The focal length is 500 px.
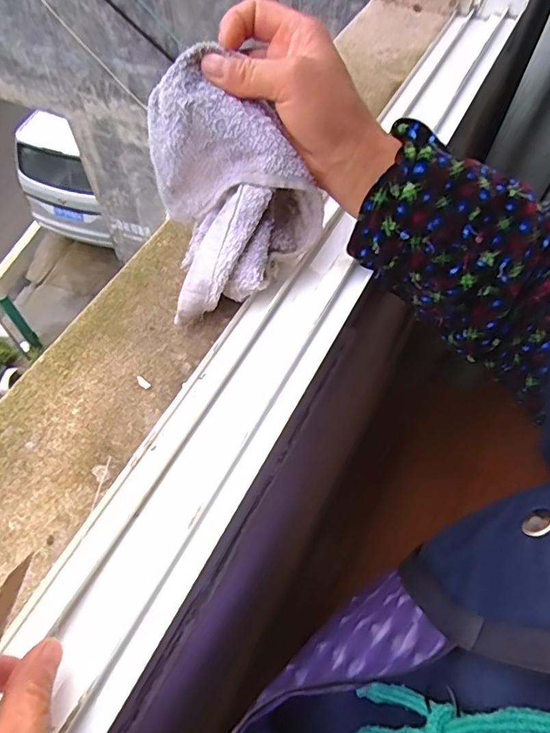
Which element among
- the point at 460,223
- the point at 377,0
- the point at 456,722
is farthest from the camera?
the point at 377,0

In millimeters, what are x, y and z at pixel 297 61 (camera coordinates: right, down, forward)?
(12, -168, 275)

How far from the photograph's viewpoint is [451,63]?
0.562 meters

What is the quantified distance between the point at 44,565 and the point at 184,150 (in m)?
0.255

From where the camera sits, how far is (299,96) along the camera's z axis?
279 mm

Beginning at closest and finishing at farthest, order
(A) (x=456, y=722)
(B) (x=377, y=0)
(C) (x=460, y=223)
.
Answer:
(A) (x=456, y=722)
(C) (x=460, y=223)
(B) (x=377, y=0)

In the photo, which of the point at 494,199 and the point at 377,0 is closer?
the point at 494,199

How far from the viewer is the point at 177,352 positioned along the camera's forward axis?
341 mm

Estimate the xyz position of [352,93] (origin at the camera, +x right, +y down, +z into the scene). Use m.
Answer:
(0.044, -0.156, 0.285)

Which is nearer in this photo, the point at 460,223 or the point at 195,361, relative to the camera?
the point at 460,223

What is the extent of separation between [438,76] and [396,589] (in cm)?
56.4

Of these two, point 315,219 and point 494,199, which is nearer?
point 494,199

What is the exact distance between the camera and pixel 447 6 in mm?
564

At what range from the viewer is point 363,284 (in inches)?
13.46

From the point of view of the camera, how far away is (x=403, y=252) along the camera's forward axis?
30.8 cm

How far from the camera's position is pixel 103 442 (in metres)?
0.306

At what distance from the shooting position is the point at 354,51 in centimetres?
53.7

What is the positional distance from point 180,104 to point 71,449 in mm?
215

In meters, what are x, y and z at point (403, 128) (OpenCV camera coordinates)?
(0.077, -0.142, 0.299)

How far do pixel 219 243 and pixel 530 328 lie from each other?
0.210m

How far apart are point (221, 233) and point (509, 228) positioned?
174 millimetres

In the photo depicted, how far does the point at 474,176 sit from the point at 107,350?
25.8 centimetres

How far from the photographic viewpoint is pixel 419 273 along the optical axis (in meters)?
0.319
